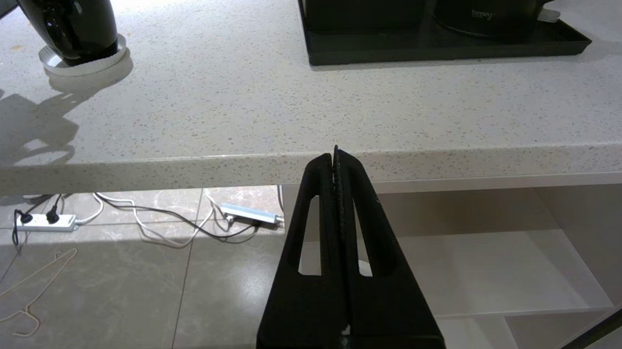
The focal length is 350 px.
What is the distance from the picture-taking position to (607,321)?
64.5 cm

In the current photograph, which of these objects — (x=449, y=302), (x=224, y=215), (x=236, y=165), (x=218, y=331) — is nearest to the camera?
(x=236, y=165)

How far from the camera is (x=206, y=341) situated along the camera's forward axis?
1.099 metres

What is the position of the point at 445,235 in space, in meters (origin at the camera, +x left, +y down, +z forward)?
(-0.263, 0.119, 0.689)

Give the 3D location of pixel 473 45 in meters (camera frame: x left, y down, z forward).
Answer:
(-0.197, -0.156, 0.428)

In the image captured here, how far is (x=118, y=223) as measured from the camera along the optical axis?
1349mm

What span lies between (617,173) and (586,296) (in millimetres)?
395

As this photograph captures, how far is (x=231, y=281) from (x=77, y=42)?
99.1 centimetres

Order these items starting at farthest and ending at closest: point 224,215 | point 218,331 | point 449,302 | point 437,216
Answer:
point 224,215, point 218,331, point 437,216, point 449,302

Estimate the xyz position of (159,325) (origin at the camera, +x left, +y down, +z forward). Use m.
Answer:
(0.494, 0.490, 1.124)

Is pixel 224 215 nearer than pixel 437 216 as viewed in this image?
No

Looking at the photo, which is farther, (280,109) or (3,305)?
(3,305)

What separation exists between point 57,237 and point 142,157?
4.320ft

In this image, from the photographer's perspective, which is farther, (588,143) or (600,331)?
(600,331)

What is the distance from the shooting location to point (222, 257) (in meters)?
1.274

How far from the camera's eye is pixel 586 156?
12.98 inches

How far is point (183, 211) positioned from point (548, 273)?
119.9cm

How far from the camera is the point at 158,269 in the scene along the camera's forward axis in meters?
1.236

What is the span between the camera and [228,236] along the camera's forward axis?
1.328 metres

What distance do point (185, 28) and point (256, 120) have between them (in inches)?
9.16

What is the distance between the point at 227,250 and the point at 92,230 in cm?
53.8

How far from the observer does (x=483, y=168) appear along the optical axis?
333 millimetres

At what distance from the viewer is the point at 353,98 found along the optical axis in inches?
14.50
